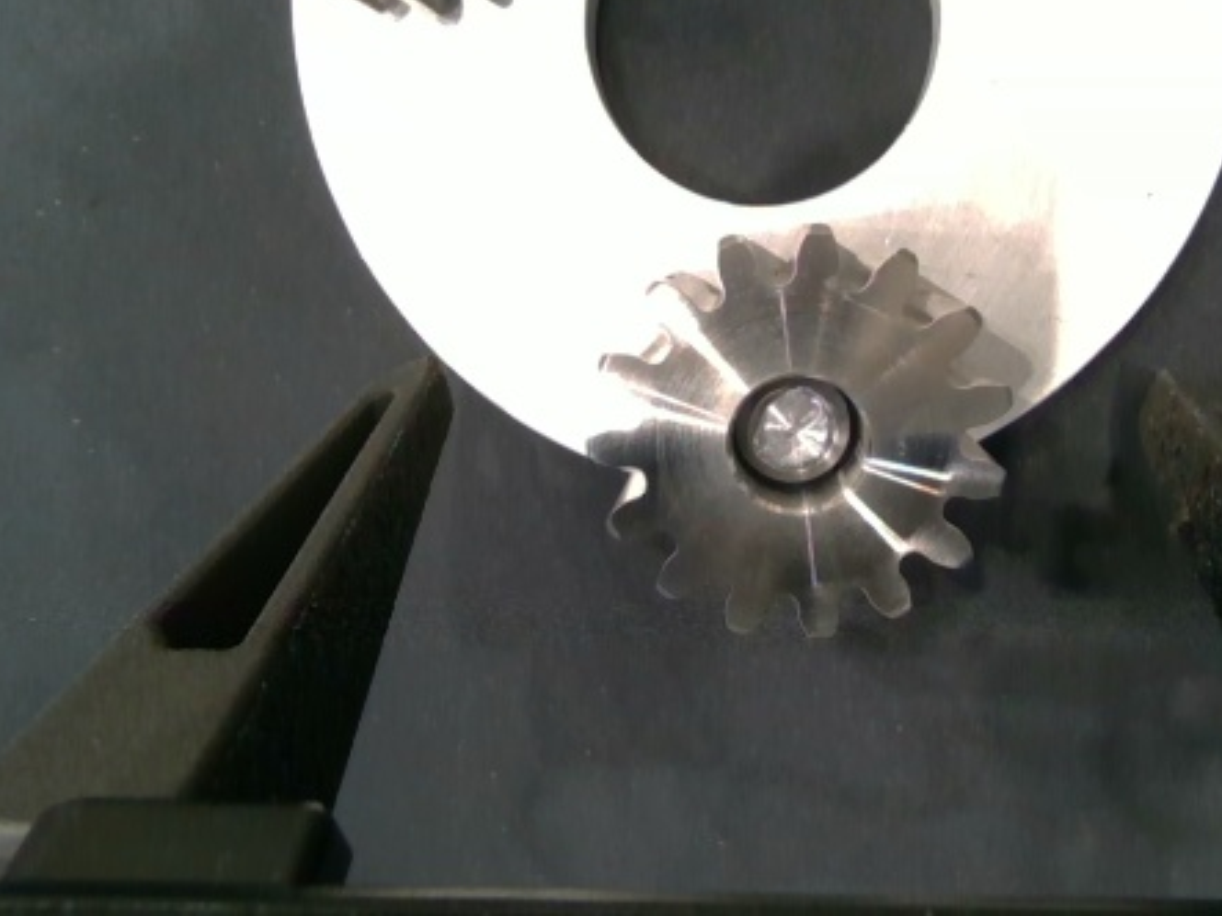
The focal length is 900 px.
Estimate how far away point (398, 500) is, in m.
0.105
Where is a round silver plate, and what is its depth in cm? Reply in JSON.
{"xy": [1038, 186], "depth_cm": 13.1}
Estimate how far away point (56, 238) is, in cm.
14.7
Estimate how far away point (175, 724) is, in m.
0.069
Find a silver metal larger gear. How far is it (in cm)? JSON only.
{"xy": [798, 451], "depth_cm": 10.4}
